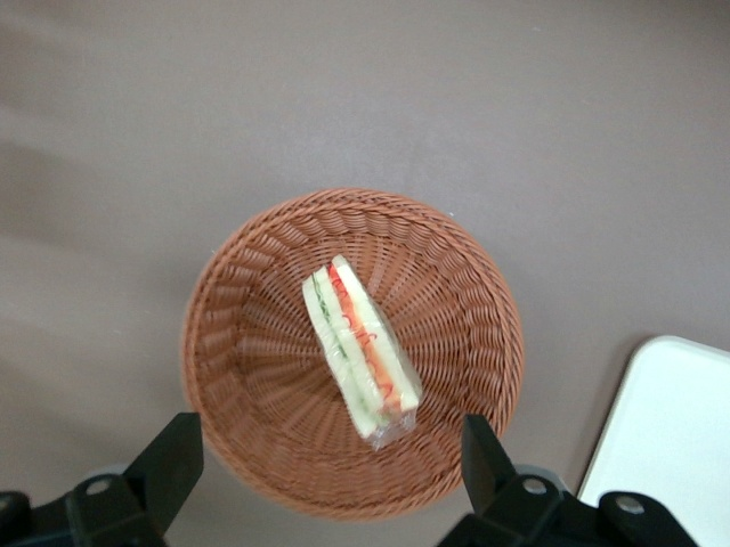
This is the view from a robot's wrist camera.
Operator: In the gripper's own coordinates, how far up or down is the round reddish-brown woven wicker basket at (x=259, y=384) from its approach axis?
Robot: The gripper's vertical error to the round reddish-brown woven wicker basket at (x=259, y=384), expressed in its own frame, is 90 mm down.
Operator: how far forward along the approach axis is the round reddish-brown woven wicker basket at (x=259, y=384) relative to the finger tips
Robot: Looks like 247 mm.
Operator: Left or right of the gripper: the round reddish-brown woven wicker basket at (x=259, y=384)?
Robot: For the round reddish-brown woven wicker basket at (x=259, y=384), it's left.
